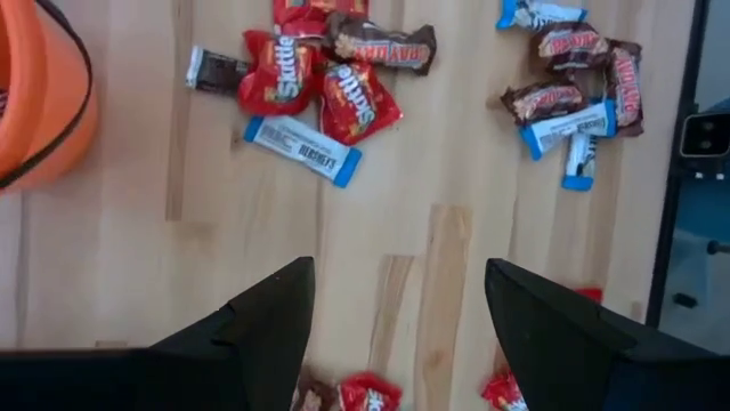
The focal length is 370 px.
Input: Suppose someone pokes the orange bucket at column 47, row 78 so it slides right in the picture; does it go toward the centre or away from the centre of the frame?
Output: Toward the centre.
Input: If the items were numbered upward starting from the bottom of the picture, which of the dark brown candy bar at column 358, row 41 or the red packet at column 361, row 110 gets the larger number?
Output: The dark brown candy bar.
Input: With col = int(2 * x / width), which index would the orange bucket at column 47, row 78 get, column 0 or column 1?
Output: Column 0.
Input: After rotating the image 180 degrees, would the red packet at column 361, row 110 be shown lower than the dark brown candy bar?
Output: No.
